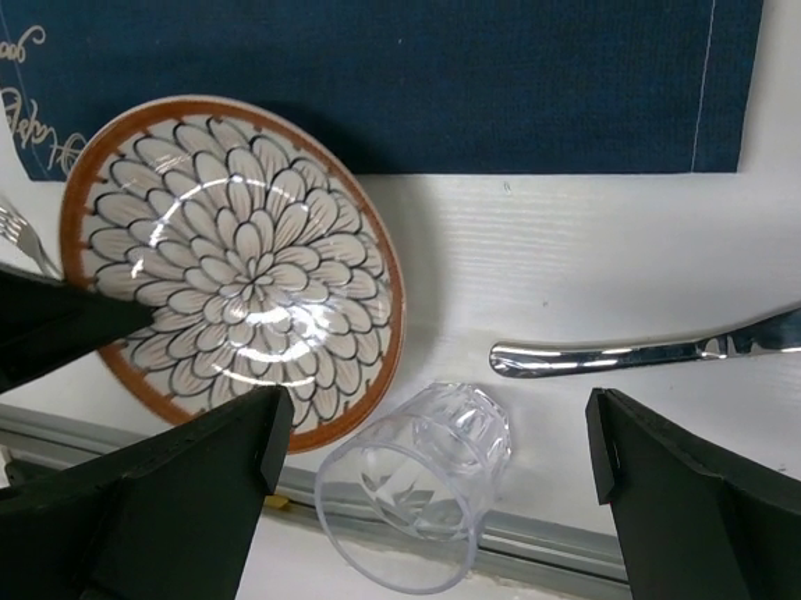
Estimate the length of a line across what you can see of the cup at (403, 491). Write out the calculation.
Real size ≈ 11.1 cm
Opposite edges: (373, 579), (442, 383)
Size in pixels = √((442 - 373)² + (579 - 383)²) = 208 px
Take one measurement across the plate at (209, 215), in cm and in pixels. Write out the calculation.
Real size ≈ 20.0 cm
Opposite edges: (61, 228), (403, 308)
Size in pixels = √((403 - 61)² + (308 - 228)²) = 351 px
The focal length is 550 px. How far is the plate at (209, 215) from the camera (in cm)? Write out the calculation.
Distance = focal length × real size / size in pixels = 550 × 20.0 / 351 = 31.3 cm
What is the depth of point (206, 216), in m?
0.316
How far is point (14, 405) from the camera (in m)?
0.501
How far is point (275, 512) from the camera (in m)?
0.414
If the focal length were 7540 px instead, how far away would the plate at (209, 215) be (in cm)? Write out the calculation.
Distance = focal length × real size / size in pixels = 7540 × 20.0 / 351 = 429.6 cm
